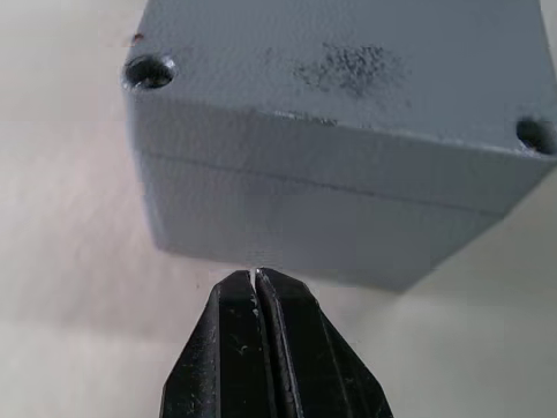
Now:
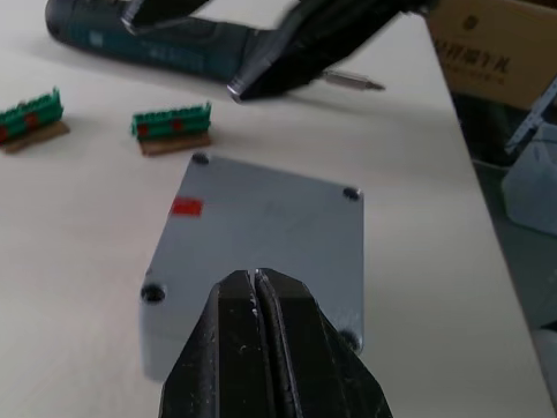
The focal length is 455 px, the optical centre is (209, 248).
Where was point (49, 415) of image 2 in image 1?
[10, 312]
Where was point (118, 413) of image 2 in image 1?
[116, 304]
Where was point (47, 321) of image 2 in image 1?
[0, 178]
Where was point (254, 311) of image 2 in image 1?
on the gripper
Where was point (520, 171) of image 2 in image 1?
out of view
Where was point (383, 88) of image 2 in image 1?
out of view
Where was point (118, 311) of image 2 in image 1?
[105, 157]
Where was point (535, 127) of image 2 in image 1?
out of view
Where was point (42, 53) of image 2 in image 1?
out of view
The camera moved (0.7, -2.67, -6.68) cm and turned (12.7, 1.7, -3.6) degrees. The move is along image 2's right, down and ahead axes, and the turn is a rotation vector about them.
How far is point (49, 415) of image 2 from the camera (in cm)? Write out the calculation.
In image 1: (10, 312)
Lens distortion: small
With the camera's turn undone = (10, 312) rotated by (-12.7, -1.7, 3.6) degrees = (-25, 407)
Parallax in x = -25 - 49 = -74 px
Pixels from centre = -25 - 209 = -234 px
Depth = (focal length * move right - pixels from centre * move ahead) / parallax = (455 * 0.7 - (-234) * (-6.68)) / (-74) = (318.5 - 1563.12) / (-74) = -1244.62 / (-74) = 16.8 cm
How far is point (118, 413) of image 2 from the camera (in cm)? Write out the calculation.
In image 1: (116, 304)
Lens distortion: small
With the camera's turn undone = (116, 304) rotated by (-12.7, -1.7, 3.6) degrees = (90, 405)
Parallax in x = 90 - 118 = -28 px
Pixels from centre = 90 - 209 = -119 px
Depth = (focal length * move right - pixels from centre * move ahead) / parallax = (455 * 0.7 - (-119) * (-6.68)) / (-28) = (318.5 - 794.92) / (-28) = -476.42 / (-28) = 17.0 cm
